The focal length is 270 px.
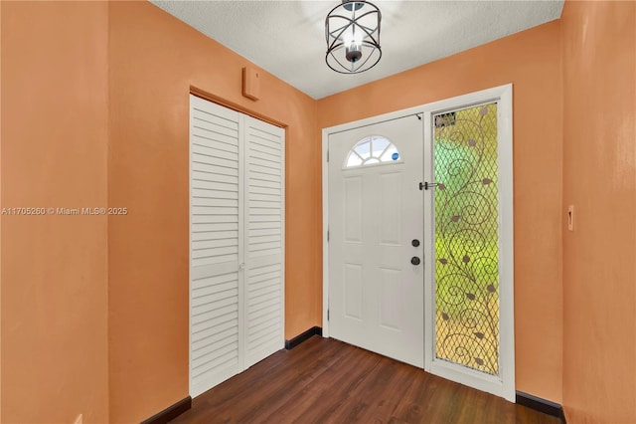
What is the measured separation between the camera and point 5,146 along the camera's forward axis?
0.85 metres

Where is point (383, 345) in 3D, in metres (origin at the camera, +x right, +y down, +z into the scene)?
(0.58, 1.19, 2.42)

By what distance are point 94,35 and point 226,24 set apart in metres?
0.78

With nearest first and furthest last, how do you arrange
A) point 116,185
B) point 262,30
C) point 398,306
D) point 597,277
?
point 597,277, point 116,185, point 262,30, point 398,306

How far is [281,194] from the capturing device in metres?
2.57

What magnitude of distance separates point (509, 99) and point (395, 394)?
2196mm

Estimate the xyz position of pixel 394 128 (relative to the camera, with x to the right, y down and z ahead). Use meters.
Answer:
(0.67, -0.73, 2.38)

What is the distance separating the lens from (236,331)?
2.13 metres

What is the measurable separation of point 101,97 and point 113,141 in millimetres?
221

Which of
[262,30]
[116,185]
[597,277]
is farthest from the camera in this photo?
[262,30]

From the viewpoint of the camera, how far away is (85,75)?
1.25 m

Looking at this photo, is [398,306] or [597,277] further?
[398,306]

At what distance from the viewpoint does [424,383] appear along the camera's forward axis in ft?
6.63

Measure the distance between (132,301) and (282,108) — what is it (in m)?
1.90

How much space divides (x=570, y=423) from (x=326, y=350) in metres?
1.67

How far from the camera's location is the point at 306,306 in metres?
2.78

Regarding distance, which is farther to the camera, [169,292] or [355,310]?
[355,310]

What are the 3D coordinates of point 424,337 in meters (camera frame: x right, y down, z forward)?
(0.86, 1.01, 2.18)

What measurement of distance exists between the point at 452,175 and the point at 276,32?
165 centimetres

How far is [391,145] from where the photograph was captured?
2.41 m

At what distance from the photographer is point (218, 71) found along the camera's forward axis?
77.8 inches

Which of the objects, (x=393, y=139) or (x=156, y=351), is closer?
(x=156, y=351)

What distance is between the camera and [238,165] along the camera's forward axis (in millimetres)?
2162
